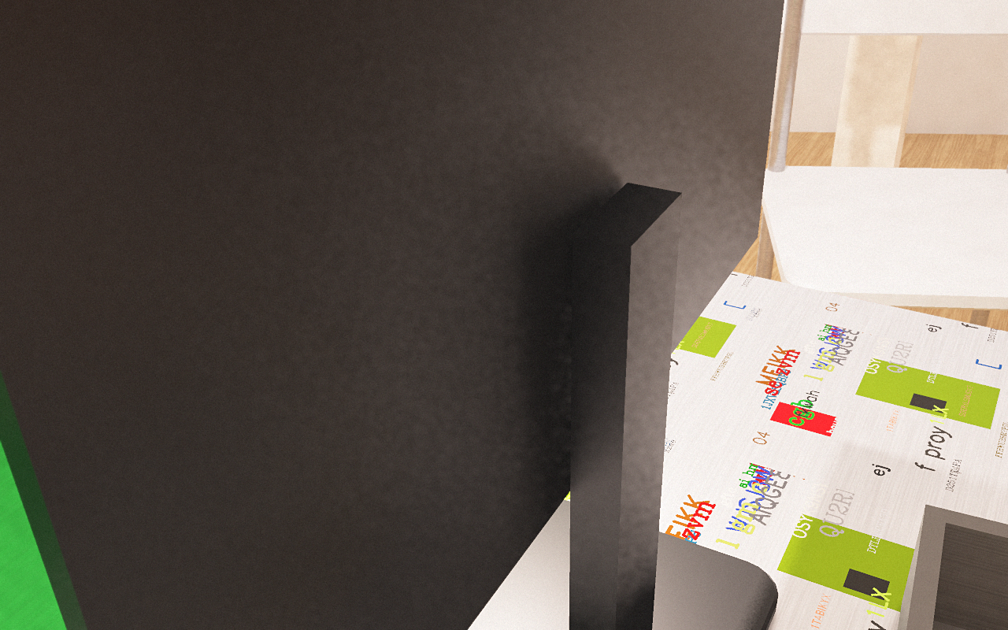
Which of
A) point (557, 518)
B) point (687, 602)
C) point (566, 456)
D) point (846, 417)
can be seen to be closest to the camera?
point (566, 456)

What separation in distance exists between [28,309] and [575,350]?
0.888ft

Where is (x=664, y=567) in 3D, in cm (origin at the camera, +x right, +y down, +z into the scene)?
(9.7, 15.2, 62.0)

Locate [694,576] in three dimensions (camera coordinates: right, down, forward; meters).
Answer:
(0.114, 0.156, 0.613)

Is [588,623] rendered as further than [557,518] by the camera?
No

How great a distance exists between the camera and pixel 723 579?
0.611 m

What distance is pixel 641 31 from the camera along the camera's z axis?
0.425 metres

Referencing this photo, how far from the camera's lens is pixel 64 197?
19.2 cm

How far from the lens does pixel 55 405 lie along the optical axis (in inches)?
7.91

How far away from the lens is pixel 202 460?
24.3cm

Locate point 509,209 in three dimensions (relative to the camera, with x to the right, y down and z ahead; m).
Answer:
(0.002, -0.036, 0.355)

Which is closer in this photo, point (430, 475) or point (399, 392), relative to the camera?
point (399, 392)

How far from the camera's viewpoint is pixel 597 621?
0.508 meters

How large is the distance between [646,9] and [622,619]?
0.291 m

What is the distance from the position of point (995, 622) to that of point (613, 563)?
0.245 m

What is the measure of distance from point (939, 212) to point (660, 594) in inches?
45.37

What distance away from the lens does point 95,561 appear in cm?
22.0

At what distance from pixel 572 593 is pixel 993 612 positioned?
0.246 meters

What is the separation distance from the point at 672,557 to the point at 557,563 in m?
0.070

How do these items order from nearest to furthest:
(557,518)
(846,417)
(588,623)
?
(588,623) → (557,518) → (846,417)

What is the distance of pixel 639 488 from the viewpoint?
48.3 centimetres

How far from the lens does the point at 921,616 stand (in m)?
0.499

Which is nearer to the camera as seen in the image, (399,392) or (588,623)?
(399,392)
